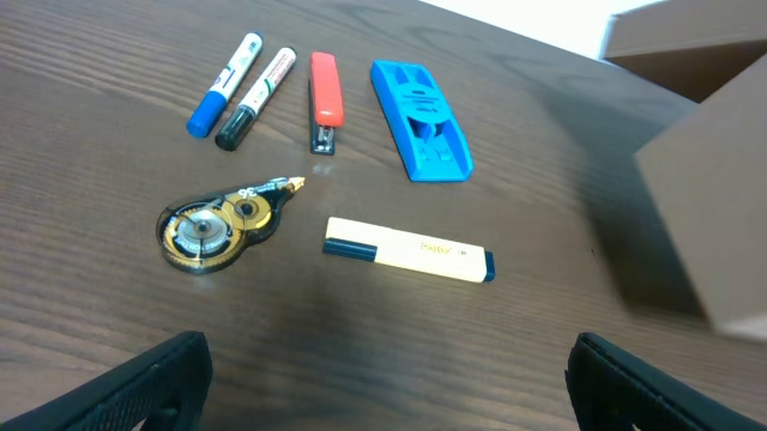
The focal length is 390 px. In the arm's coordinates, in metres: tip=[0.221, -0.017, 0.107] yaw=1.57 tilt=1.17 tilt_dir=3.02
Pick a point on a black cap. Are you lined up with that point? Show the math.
Black cap: at (233, 132)
Going straight down, the gripper lands: below the image
Gap right in the image ≈ -0.083 m
Gap up in the image ≈ 0.186 m
Image right, in the arm's axes = (cos(yaw), sin(yaw)) = (cos(1.57), sin(1.57)) = (0.001, 1.000)
Image up, in the arm's axes = (-sin(yaw), cos(yaw)) = (-1.000, 0.001)
Move = gap right × image right + gap up × image up = -0.083 × (0.001, 1.000) + 0.186 × (-1.000, 0.001) = (-0.186, -0.083) m
Target = tip + move = (0.221, -0.017) + (-0.186, -0.083) = (0.035, -0.100) m
Length of the move = √((-0.186)² + (-0.083)²) = 0.204 m
Lined up (within 0.02 m)? 0.204 ≥ 0.02, so no
